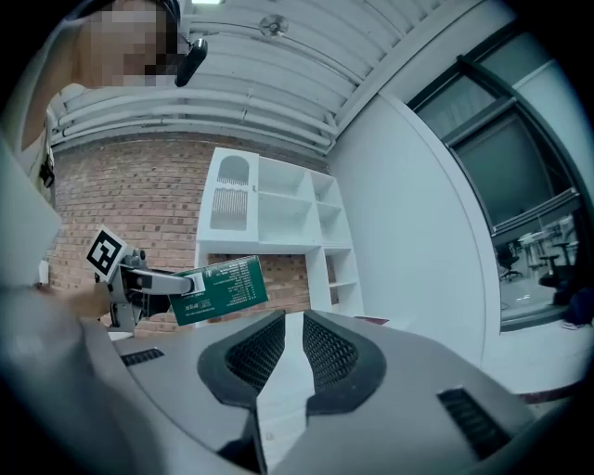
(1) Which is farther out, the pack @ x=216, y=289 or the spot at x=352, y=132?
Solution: The spot at x=352, y=132 is more distant.
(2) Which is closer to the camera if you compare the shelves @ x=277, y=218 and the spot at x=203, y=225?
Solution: The spot at x=203, y=225 is nearer.
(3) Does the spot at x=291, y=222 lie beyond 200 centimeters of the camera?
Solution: No
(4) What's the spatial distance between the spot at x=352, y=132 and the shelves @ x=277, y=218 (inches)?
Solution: About 55.2 inches.
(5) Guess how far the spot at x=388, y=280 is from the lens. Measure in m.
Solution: Roughly 0.984 meters from the viewpoint.
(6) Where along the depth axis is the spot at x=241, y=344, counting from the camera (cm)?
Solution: I'd say 6.2 centimeters.
